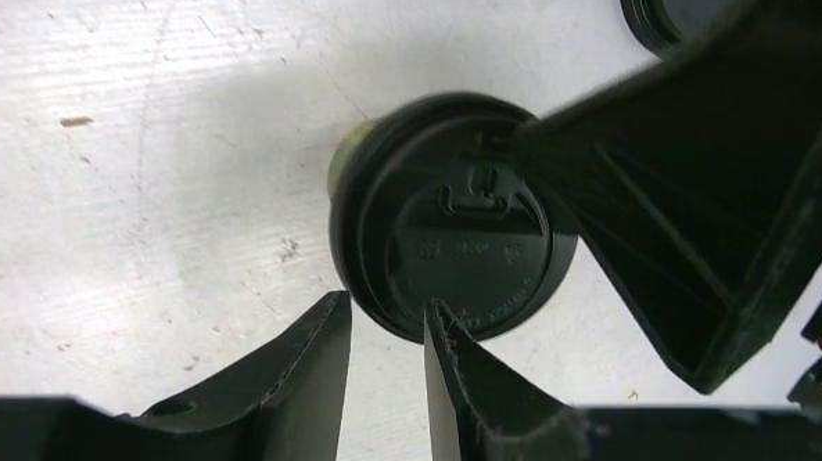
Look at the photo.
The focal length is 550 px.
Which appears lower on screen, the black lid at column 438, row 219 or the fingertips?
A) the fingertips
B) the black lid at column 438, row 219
A) the fingertips

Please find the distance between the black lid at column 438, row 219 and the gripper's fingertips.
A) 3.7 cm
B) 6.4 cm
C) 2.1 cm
A) 3.7 cm

